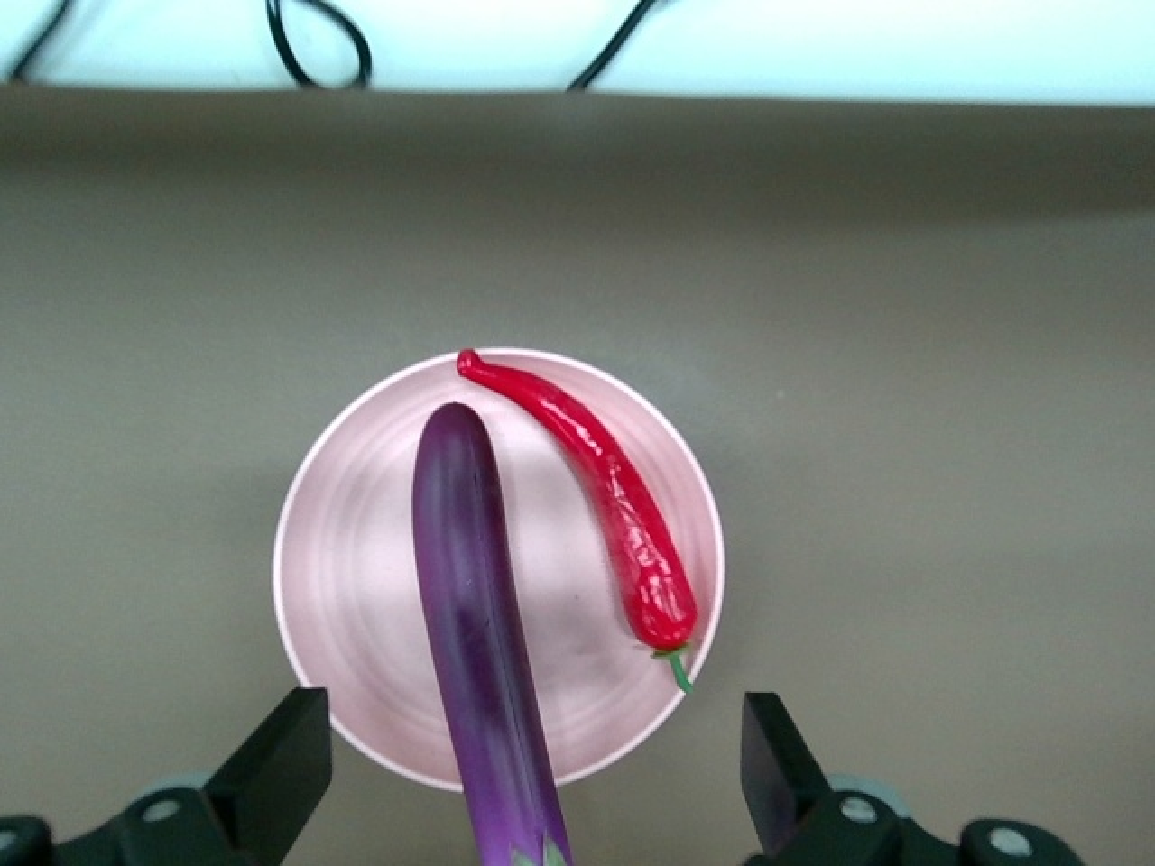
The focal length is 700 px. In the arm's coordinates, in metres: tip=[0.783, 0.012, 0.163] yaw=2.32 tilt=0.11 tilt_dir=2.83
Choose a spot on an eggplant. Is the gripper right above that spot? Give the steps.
Eggplant: pixel (473, 598)
Going straight down, the gripper lands at: (529, 560)
Error right in the picture ≈ -0.023 m
Error up in the picture ≈ -0.004 m
Picture right, in the arm's axes = (cos(yaw), sin(yaw)) = (cos(2.32), sin(2.32)) = (-0.681, 0.732)
Picture up, in the arm's axes = (-sin(yaw), cos(yaw)) = (-0.732, -0.681)
Move = error right · picture right + error up · picture up = -0.023 · (-0.681, 0.732) + (-0.004) · (-0.732, -0.681) = (0.019, -0.014) m
New position = tip + move = (0.783, 0.012) + (0.019, -0.014) = (0.802, -0.002) m
Distance to move = √(0.019² + (-0.014)²) = 0.024 m
Lined up (within 0.02 m)? 0.024 ≥ 0.02, so no
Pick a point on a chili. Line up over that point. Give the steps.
Chili: pixel (605, 497)
Going straight down, the gripper lands at: (529, 560)
Error right in the picture ≈ 0.036 m
Error up in the picture ≈ 0.030 m
Picture right, in the arm's axes = (cos(yaw), sin(yaw)) = (cos(2.32), sin(2.32)) = (-0.681, 0.732)
Picture up, in the arm's axes = (-sin(yaw), cos(yaw)) = (-0.732, -0.681)
Move = error right · picture right + error up · picture up = 0.036 · (-0.681, 0.732) + 0.030 · (-0.732, -0.681) = (-0.046, 0.006) m
New position = tip + move = (0.783, 0.012) + (-0.046, 0.006) = (0.737, 0.018) m
Distance to move = √((-0.046)² + 0.006²) = 0.046 m
Already lined up (within 0.02 m)? 0.046 ≥ 0.02, so no
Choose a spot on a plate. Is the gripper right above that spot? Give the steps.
Plate: pixel (352, 543)
Going straight down, the gripper lands at: (529, 560)
Error right in the picture ≈ -0.080 m
Error up in the picture ≈ 0.012 m
Picture right, in the arm's axes = (cos(yaw), sin(yaw)) = (cos(2.32), sin(2.32)) = (-0.681, 0.732)
Picture up, in the arm's axes = (-sin(yaw), cos(yaw)) = (-0.732, -0.681)
Move = error right · picture right + error up · picture up = -0.080 · (-0.681, 0.732) + 0.012 · (-0.732, -0.681) = (0.046, -0.067) m
New position = tip + move = (0.783, 0.012) + (0.046, -0.067) = (0.829, -0.055) m
Distance to move = √(0.046² + (-0.067)²) = 0.081 m
Lined up (within 0.02 m)? 0.081 ≥ 0.02, so no
